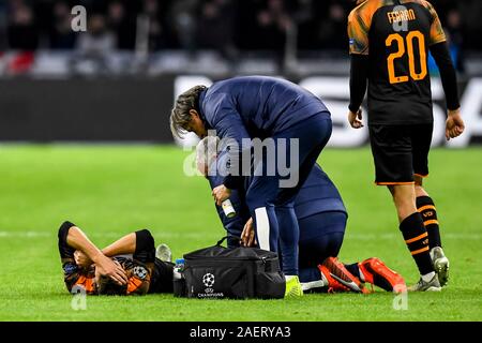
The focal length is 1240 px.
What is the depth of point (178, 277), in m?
8.961
